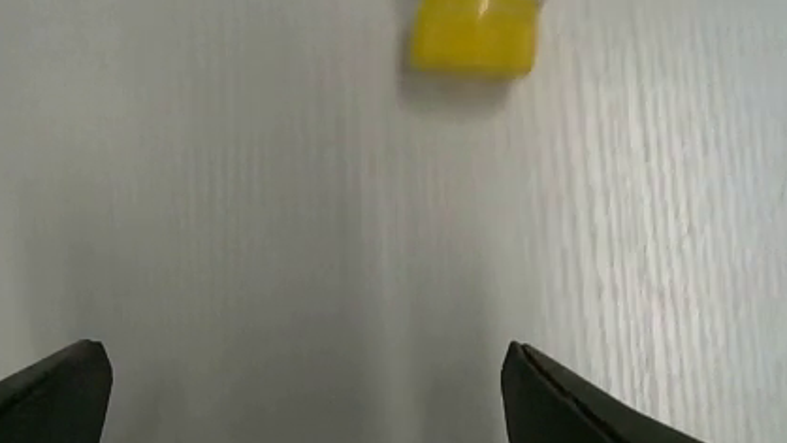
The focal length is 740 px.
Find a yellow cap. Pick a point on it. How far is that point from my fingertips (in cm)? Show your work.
Where the fingertips would meet: at (304, 361), depth ≈ 14.9 cm
Yellow cap: at (471, 31), depth ≈ 19.0 cm
Forward = object depth - fingertip depth = 19.0 - 14.9 = 4.1 cm
Right of the fingertips ≈ 4.1 cm
Down from the fingertips ≈ -8.1 cm
Distance = sqrt(forward^2 + right^2 + down^2) = sqrt(4.1^2 + 4.1^2 + (-8.1)^2) = 10.0 cm
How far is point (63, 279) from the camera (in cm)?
23.6
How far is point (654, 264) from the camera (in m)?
0.204
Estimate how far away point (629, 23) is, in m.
0.203
